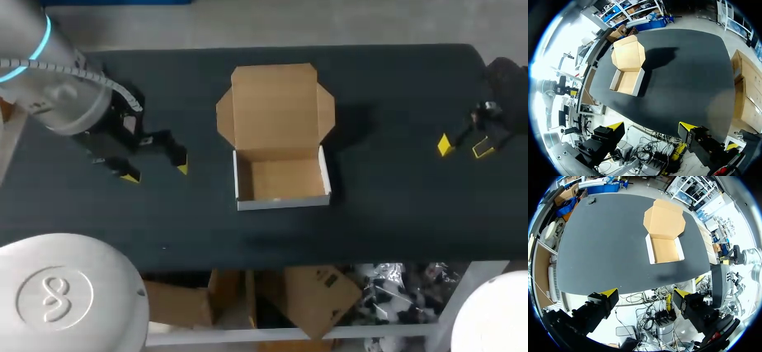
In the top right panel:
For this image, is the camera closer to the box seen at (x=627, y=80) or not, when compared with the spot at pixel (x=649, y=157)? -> Yes
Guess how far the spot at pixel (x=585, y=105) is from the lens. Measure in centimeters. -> It's roughly 185.8 centimeters from the lens.
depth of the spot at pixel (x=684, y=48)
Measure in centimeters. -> It's roughly 35.5 centimeters from the lens.
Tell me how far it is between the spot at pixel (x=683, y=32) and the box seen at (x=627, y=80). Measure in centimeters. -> ~53.1 centimeters
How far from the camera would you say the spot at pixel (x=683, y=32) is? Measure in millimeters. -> About 390 millimeters.
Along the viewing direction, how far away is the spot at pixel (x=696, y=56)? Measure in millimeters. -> Maybe 317 millimeters.
